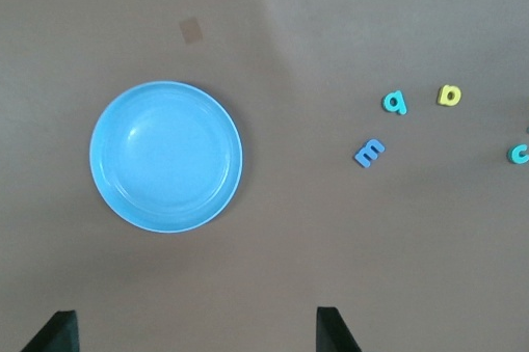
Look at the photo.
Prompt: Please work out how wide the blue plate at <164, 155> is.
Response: I'd estimate 0.198 meters.

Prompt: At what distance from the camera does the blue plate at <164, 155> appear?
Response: Somewhere near 0.539 meters.

